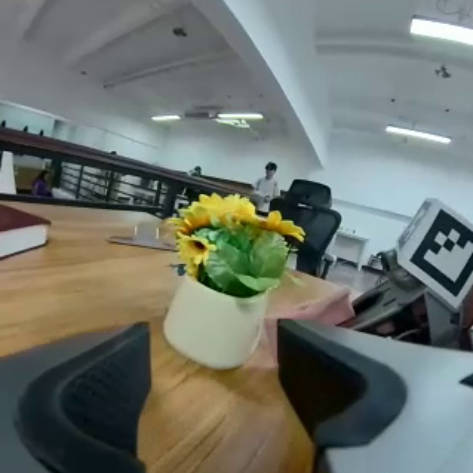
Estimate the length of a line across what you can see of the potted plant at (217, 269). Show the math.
Physical span ≈ 17.5 cm
Edge pixels: (182, 352), (247, 201)
Span in pixels = sqrt((247 - 182)^2 + (352 - 201)^2) = 164 px
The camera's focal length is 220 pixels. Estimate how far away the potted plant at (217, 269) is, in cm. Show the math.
Distance = focal length * physical span / span in pixels = 220 * 17.5 / 164 = 23.5 cm
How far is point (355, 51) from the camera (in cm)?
254.2
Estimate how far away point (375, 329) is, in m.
0.17
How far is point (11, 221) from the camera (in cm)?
28.9
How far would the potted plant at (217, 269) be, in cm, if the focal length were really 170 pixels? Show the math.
Distance = focal length * physical span / span in pixels = 170 * 17.5 / 164 = 18.1 cm
